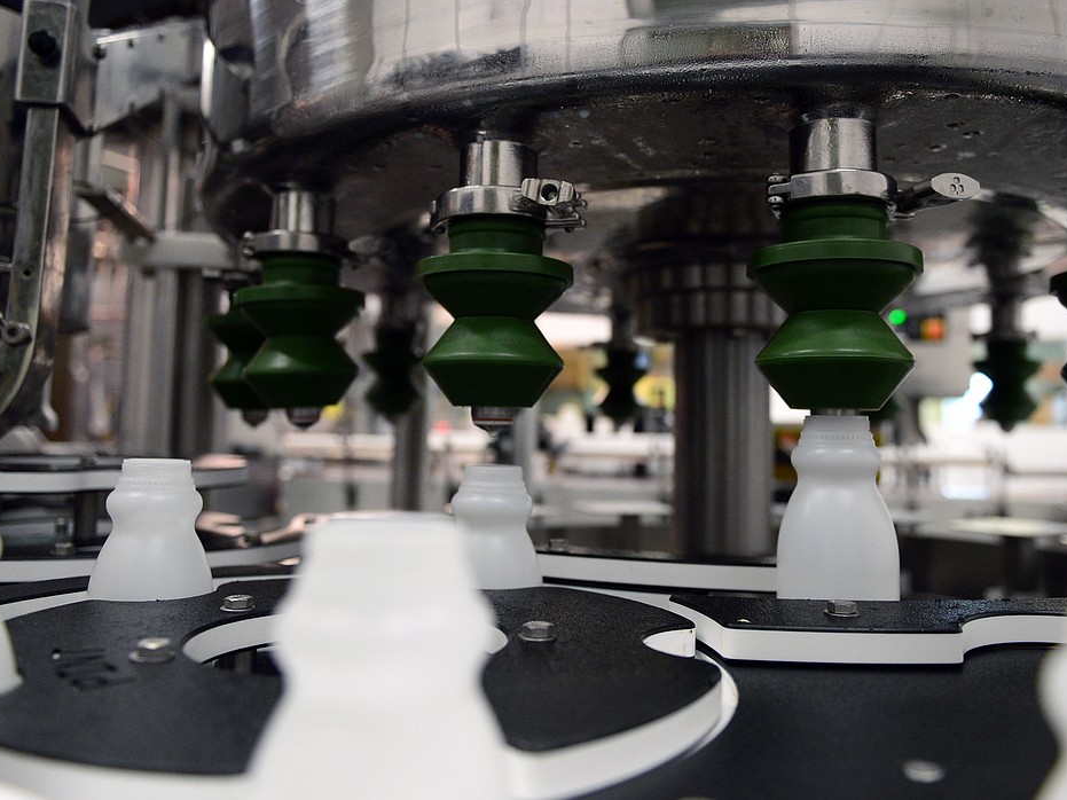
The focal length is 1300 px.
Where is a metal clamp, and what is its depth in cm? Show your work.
Location: (515, 202)
Endpoints: (434, 204), (586, 202)
Span in pixels = √((586 - 434)² + (204 - 202)²) = 152 px
True span ≈ 9.7 cm
Distance from the camera = focal length · true span / span in pixels = 1300 · 9.7 / 152 = 83.0 cm
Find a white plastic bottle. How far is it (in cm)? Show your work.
Location: (838, 517)
Endpoints: (833, 415), (840, 597)
Span in pixels = √((840 - 833)² + (597 - 415)²) = 182 px
True span ≈ 11.3 cm
Distance from the camera = focal length · true span / span in pixels = 1300 · 11.3 / 182 = 80.7 cm
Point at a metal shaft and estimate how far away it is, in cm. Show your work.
Location: (721, 446)
Endpoints: (719, 331), (727, 554)
Span in pixels = √((727 - 719)² + (554 - 331)²) = 223 px
True span ≈ 22.0 cm
Distance from the camera = focal length · true span / span in pixels = 1300 · 22.0 / 223 = 128.3 cm
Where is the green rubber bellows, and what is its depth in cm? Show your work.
Location: (833, 305)
Endpoints: (833, 198), (833, 407)
Span in pixels = 407 - 198 = 209 px
True span ≈ 12.6 cm
Distance from the camera = focal length · true span / span in pixels = 1300 · 12.6 / 209 = 78.4 cm
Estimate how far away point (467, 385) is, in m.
0.825
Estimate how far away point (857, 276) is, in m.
0.776
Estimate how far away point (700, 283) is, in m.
1.278
